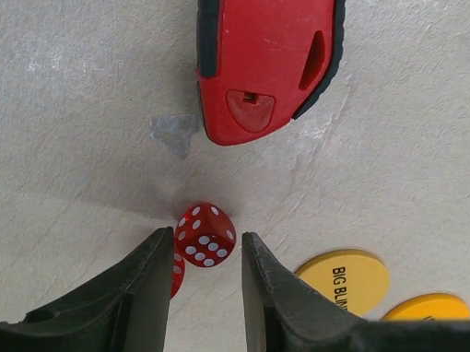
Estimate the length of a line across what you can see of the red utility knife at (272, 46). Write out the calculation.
Real size ~ 3.9 cm
Opposite edges: (197, 46), (341, 46)
Apparent size = 341 - 197 = 144 px
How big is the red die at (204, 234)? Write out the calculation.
Real size ~ 2.3 cm
Opposite edges: (184, 214), (227, 257)
Apparent size = sqrt((227 - 184)**2 + (257 - 214)**2) = 61 px
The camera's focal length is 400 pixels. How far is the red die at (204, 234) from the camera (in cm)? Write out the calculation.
Depth = focal length * real size / apparent size = 400 * 2.3 / 61 = 15.1 cm
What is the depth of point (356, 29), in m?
0.12
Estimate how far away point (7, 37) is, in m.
0.12
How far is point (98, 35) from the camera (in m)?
0.12
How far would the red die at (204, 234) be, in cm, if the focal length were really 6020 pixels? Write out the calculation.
Depth = focal length * real size / apparent size = 6020 * 2.3 / 61 = 227.0 cm
